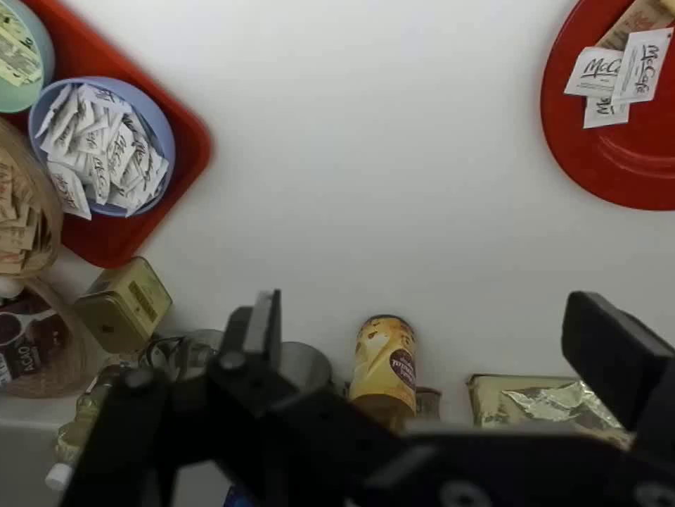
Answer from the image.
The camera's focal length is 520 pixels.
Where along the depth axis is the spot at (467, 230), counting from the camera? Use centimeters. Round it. 59
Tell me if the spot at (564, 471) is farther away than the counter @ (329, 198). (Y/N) N
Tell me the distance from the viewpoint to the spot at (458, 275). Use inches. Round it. 25
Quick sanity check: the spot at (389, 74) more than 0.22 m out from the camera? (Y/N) Y
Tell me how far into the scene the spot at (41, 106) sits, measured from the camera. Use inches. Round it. 23
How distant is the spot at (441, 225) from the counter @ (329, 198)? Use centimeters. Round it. 13
